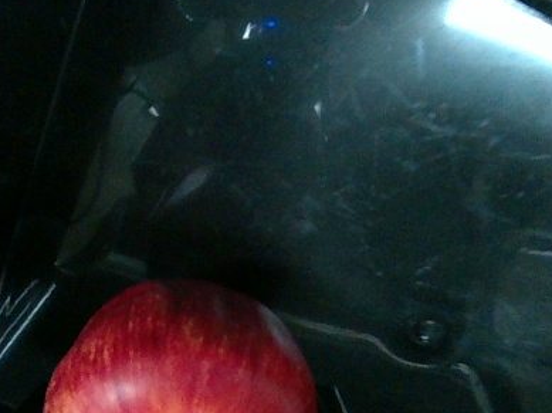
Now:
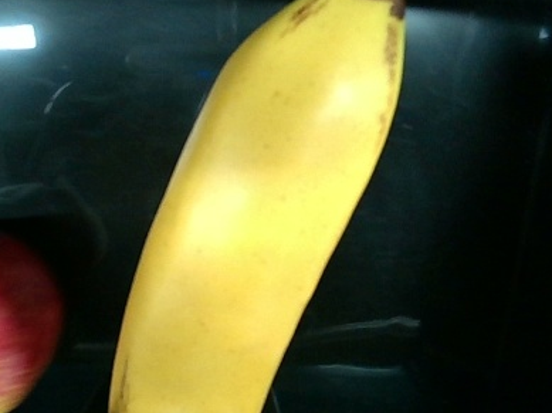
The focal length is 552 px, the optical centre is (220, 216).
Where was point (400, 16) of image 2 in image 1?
out of view
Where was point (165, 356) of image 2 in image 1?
out of view
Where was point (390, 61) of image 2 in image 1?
out of view
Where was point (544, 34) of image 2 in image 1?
out of view
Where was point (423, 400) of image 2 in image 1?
out of view
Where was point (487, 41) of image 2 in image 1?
out of view
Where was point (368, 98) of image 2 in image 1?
out of view
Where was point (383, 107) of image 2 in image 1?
out of view
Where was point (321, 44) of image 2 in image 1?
out of view
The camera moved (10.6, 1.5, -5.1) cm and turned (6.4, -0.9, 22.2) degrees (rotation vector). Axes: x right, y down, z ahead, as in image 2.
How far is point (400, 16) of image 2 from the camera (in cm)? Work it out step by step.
Same point in image 1: out of view, so can't triangulate
Estimated depth ~ 10.6 cm
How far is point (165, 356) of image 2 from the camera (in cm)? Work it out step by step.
Same point in image 1: out of view, so can't triangulate
Estimated depth ~ 12.0 cm
